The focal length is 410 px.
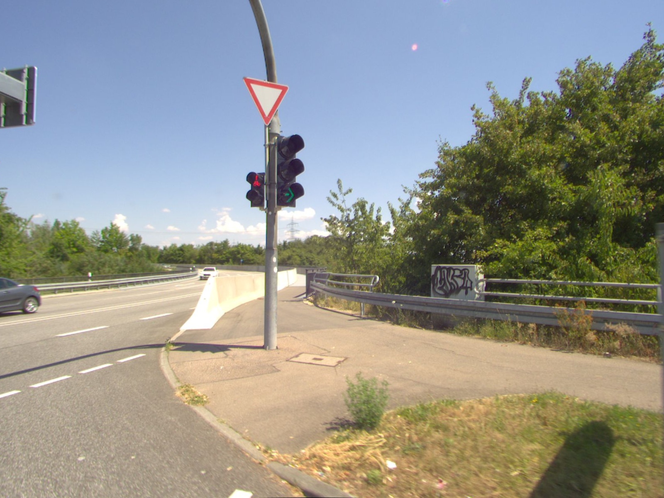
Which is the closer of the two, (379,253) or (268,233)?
(268,233)

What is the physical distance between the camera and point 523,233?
9225 millimetres

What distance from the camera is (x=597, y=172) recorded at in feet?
29.8

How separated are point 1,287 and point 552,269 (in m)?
16.8

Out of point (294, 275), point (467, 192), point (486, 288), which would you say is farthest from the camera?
point (294, 275)

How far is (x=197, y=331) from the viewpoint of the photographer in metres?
8.65

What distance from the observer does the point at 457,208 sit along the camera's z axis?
437 inches

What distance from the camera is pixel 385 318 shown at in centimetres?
1050

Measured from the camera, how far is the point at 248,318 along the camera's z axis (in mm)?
10800

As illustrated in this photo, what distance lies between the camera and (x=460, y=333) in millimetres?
8133

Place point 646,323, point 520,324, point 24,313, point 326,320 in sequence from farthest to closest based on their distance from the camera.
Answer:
1. point 24,313
2. point 326,320
3. point 520,324
4. point 646,323

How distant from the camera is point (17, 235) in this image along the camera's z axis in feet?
100

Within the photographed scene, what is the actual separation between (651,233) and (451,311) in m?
4.65

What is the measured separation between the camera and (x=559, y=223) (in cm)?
884

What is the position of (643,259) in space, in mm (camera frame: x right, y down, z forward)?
(5378, 179, 7369)

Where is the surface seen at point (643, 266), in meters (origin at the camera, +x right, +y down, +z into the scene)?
(5.40, 0.29, 7.40)

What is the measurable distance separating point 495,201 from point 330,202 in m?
8.32

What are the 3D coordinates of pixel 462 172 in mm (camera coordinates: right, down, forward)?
(3215, -1815, 10319)

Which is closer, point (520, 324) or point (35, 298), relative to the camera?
point (520, 324)

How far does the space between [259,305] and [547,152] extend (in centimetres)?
1016

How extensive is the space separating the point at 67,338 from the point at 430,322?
7.90 metres

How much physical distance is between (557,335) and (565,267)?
117cm

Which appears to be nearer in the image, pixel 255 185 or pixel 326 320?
pixel 255 185
